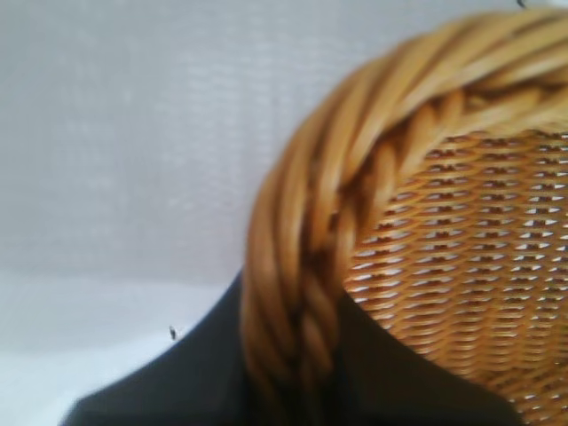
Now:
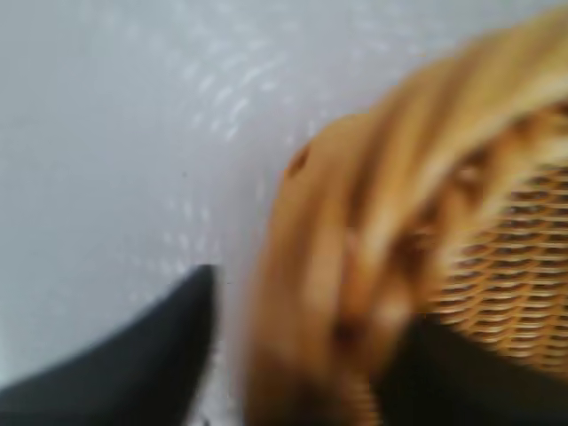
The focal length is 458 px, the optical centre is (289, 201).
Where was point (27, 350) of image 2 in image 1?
[38, 258]
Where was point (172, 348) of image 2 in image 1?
on the gripper
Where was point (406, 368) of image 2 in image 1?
on the gripper
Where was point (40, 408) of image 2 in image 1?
on the gripper
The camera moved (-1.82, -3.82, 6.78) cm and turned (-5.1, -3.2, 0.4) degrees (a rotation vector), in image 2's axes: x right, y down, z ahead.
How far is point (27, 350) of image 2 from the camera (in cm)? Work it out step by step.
In image 1: (38, 258)
Lens distortion: small
With the camera's turn undone = (38, 258) rotated by (5.1, 3.2, -0.4) degrees = (72, 218)
Disparity in y = 218 - 350 = -132 px
Pixels from centre = 218 - 201 = 17 px
Depth = (focal length * move down - pixels from centre * move ahead) / disparity = (458 * (-3.82) - 17 * 6.78) / (-132) = (-1749.56 - 115.26) / (-132) = -1864.82 / (-132) = 14.1 cm
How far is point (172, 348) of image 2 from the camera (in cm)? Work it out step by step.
In image 1: it moves with the camera, so can't triangulate
Estimated depth: about 9.9 cm
